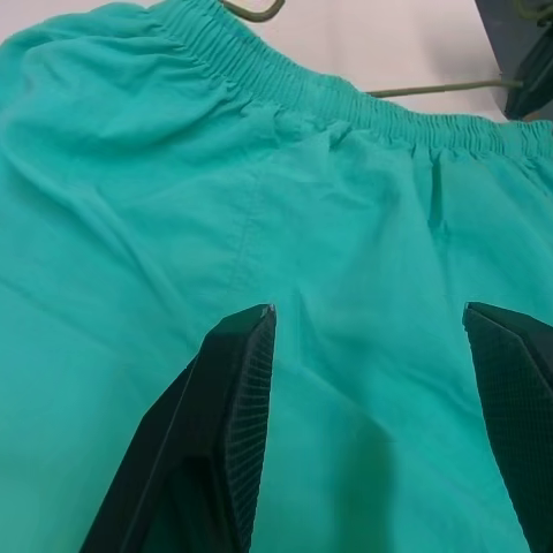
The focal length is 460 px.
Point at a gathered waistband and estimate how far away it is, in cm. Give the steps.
Position in the image: (217, 39)
Edges: (159, 21), (530, 156)
Size in the image = sqrt((530 - 159)**2 + (156 - 21)**2) = 395 px
Actual size ~ 20.8 cm
Depth = focal length * actual size / size in the image = 460 * 20.8 / 395 = 24.2 cm
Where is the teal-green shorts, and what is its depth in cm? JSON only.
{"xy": [168, 179], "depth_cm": 19.2}
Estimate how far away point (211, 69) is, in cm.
22.4
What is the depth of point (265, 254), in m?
0.18
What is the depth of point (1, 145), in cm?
17.3
